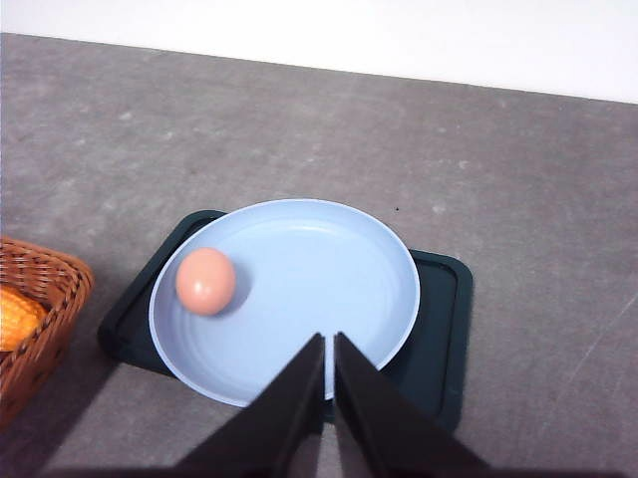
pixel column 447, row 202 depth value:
45 cm
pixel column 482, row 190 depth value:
46 cm
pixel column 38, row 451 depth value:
28 cm
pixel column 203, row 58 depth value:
71 cm
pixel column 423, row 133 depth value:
54 cm
